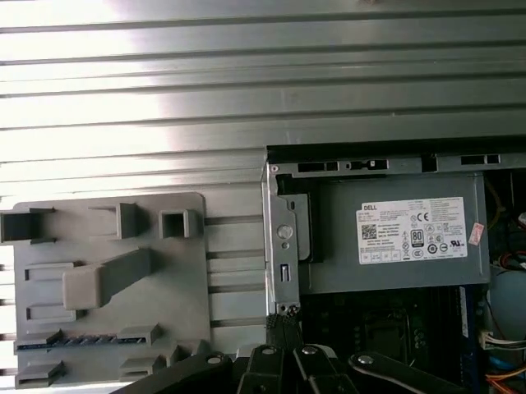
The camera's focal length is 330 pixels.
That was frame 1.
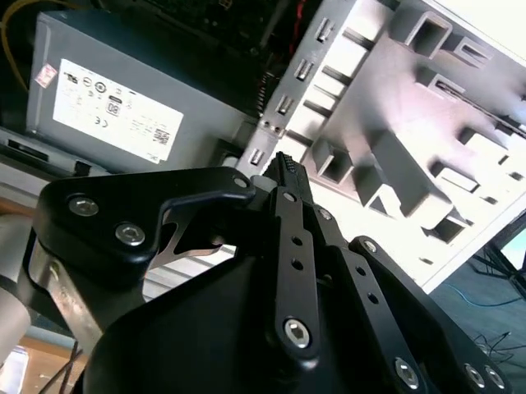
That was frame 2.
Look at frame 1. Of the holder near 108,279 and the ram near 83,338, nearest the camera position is the holder.
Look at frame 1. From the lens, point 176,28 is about 0.385 m away.
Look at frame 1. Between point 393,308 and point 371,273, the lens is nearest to point 371,273.
